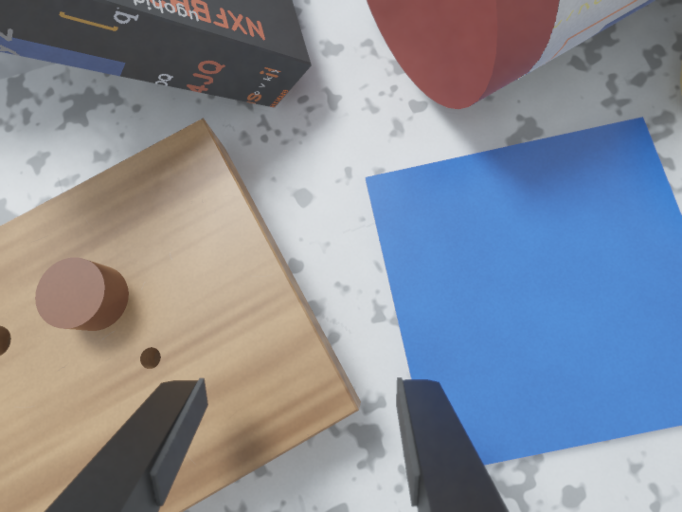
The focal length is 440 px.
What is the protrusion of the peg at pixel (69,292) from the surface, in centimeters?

1.0 cm

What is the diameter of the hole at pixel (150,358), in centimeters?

0.5 cm

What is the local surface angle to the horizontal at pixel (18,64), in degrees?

90°

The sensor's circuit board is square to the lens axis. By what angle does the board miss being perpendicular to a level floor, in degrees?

77°

